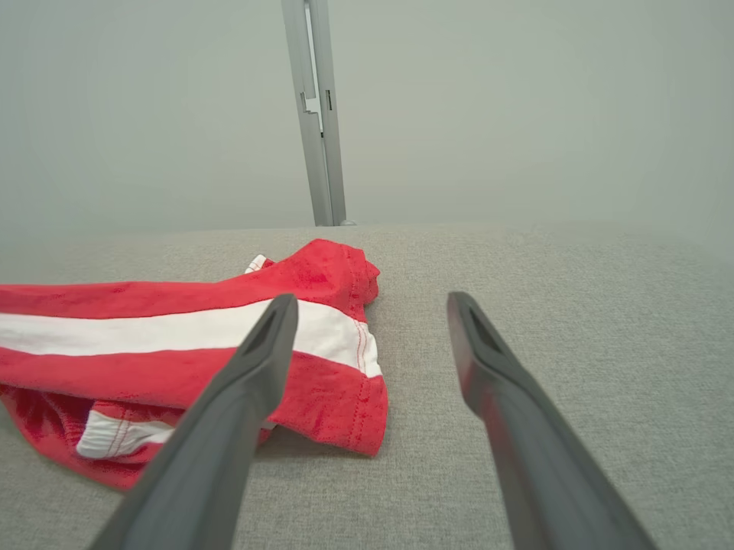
Along the camera's viewing axis, point [612, 118] is 687 mm out.
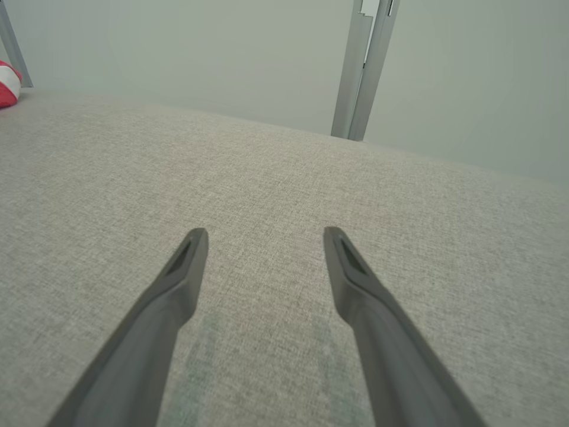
Along the camera's viewing axis, point [527, 248] is 190 mm out.
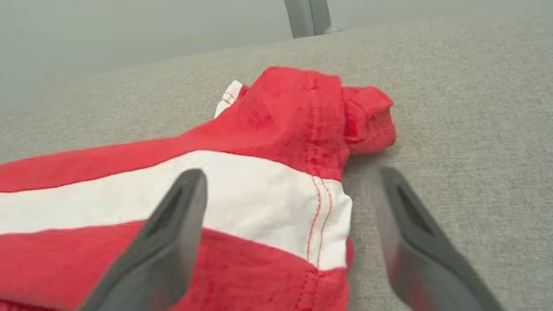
Along the camera's viewing axis, point [479, 223] is 192 mm out.
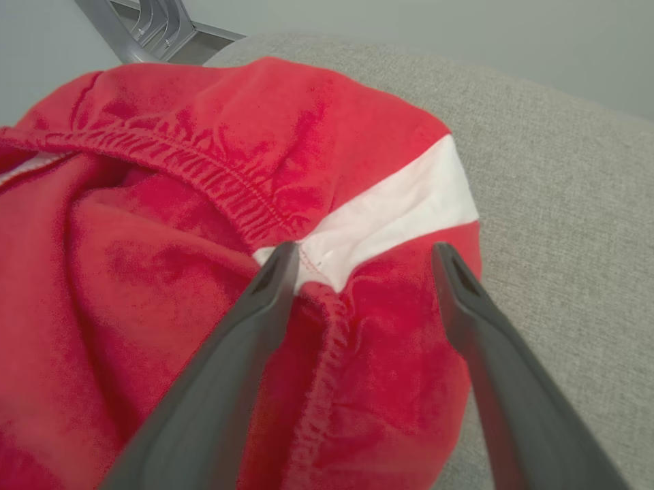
Along the camera's viewing axis, point [375, 239] is 112 mm out.
